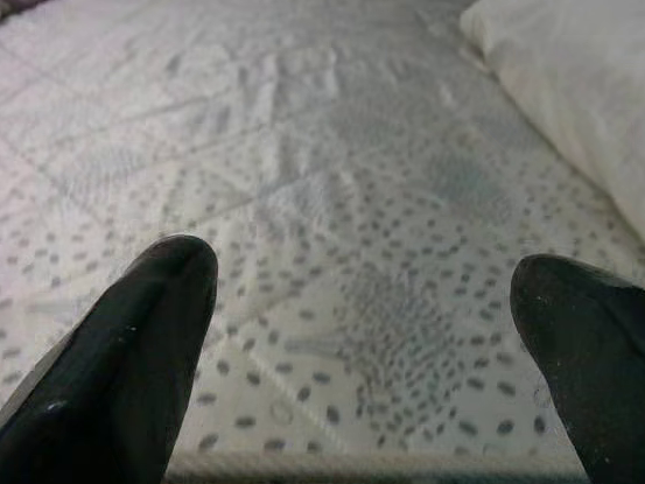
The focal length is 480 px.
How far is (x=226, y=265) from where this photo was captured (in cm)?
29.5

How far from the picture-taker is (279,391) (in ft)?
0.732

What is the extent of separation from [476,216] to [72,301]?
26.9 centimetres

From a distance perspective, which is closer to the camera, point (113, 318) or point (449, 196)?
point (113, 318)

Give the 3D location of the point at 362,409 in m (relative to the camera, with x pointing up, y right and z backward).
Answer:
(-0.077, 0.018, -0.216)

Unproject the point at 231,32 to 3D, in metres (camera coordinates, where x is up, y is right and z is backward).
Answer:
(0.329, -0.142, -0.743)

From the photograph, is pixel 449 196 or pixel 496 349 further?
pixel 449 196

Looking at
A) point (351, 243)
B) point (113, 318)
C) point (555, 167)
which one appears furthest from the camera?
point (555, 167)

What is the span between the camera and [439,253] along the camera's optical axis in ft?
1.002

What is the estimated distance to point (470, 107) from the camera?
1.694ft

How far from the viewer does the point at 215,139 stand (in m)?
0.437

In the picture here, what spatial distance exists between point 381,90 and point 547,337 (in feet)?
1.651

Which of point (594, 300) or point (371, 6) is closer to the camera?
point (594, 300)

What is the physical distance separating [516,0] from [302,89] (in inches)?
10.44

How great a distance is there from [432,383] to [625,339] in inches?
6.72

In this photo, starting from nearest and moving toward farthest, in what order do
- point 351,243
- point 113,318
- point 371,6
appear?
point 113,318
point 351,243
point 371,6

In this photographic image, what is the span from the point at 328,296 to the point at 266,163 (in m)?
0.169

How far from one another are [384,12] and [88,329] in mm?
939

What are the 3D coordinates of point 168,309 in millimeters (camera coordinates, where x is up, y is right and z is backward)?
(-11, -24, -76)

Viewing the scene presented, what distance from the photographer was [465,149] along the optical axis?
434mm

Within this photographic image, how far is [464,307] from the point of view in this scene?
0.268m

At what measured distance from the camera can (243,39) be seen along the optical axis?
708 mm

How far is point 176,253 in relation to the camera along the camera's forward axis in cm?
8.9
